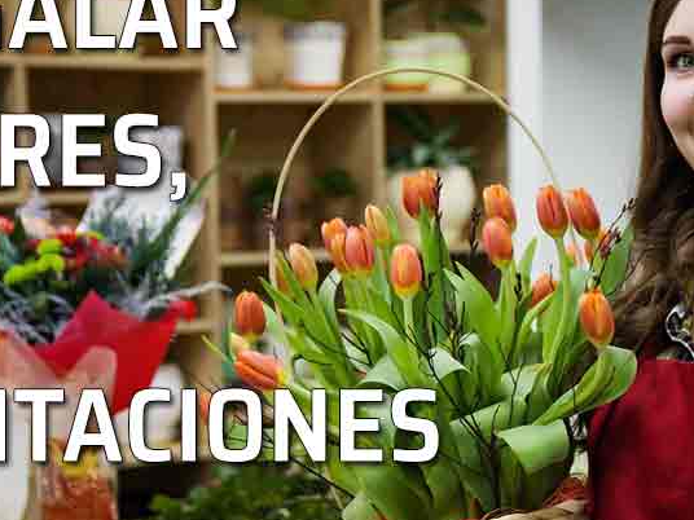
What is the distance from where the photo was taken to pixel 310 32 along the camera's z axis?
3.54 meters

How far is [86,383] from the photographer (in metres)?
1.66

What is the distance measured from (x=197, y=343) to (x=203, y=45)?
0.74 meters

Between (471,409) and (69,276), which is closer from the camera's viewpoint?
(471,409)

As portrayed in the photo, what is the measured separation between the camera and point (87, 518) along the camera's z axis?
1.65 meters

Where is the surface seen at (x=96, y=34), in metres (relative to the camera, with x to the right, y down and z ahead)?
(-0.55, -0.49, 3.18)

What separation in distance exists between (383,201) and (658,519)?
2540mm

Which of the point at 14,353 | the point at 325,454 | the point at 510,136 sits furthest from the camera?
the point at 510,136

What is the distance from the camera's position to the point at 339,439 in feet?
3.52

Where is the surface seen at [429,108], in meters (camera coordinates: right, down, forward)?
(0.22, -0.41, 3.88)

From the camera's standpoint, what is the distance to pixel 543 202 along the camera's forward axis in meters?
1.12

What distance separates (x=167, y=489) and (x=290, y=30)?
1.19m

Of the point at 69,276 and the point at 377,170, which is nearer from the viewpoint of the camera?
the point at 69,276

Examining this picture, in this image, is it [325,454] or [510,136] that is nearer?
[325,454]

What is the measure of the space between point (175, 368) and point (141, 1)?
2.20 meters

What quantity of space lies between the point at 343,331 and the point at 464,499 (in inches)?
6.4

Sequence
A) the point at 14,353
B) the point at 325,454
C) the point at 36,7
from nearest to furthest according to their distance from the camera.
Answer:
1. the point at 325,454
2. the point at 14,353
3. the point at 36,7

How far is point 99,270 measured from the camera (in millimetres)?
1722

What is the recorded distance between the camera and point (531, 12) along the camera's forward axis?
12.1 feet

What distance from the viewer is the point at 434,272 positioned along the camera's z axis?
3.71ft

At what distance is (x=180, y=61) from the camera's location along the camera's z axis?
11.4 ft

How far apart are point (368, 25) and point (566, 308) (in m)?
2.65

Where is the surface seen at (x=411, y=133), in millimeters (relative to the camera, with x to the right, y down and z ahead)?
(169, -332, 3775)
